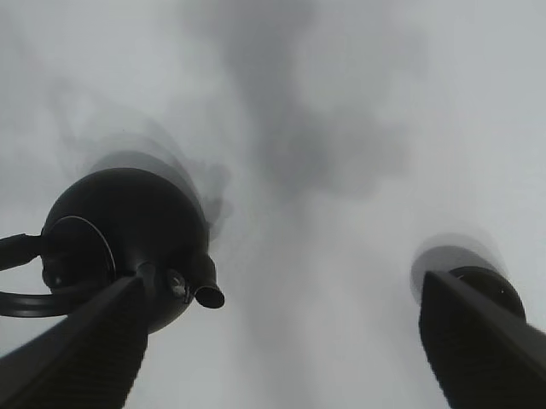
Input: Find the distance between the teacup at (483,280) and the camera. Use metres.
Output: Close to 0.244 metres.
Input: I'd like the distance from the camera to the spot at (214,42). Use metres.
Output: Approximately 0.325 metres.
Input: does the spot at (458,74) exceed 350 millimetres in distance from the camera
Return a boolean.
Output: false
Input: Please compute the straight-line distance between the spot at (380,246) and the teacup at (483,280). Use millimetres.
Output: Around 62 millimetres, point to point.
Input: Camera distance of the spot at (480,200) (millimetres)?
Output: Estimated at 250 millimetres.
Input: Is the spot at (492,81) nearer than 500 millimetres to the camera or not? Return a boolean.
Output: true
